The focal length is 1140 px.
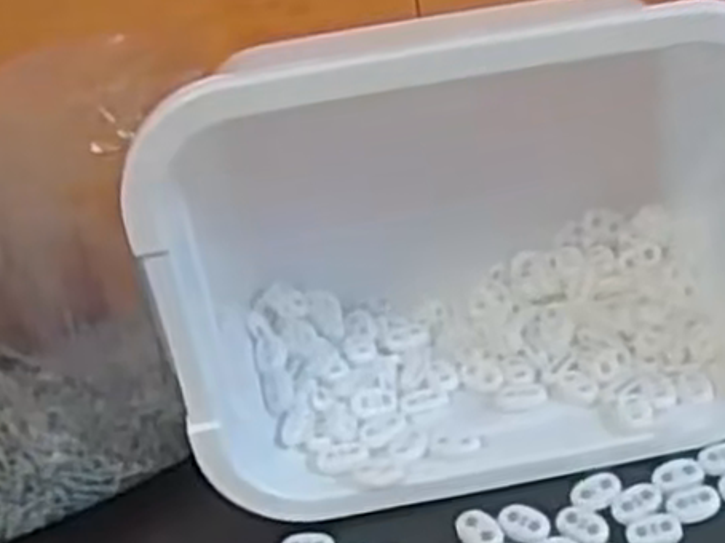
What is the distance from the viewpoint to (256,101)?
1.396 feet

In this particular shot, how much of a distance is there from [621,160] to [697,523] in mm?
190

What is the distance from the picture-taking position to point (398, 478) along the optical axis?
1.570 feet

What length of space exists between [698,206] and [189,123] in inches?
9.59

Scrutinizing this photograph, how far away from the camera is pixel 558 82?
552 mm

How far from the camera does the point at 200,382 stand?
453 mm

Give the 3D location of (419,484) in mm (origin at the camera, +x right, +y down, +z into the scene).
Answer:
(24, 90, 477)

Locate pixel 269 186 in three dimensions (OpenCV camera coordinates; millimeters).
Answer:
(-44, -40, 553)

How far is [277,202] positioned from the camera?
0.555 m

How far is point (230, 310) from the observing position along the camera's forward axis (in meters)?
0.550

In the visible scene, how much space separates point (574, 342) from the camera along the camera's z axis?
20.41 inches

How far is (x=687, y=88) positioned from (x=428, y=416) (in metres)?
0.183

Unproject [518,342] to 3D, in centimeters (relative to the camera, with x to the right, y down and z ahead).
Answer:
(7.3, 3.3, 52.9)

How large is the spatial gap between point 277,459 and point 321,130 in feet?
0.530

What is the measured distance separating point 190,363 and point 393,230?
0.521 feet

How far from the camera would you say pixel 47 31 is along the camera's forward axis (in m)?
0.560

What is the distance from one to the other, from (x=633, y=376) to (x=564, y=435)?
4.4cm

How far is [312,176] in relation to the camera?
1.830 ft
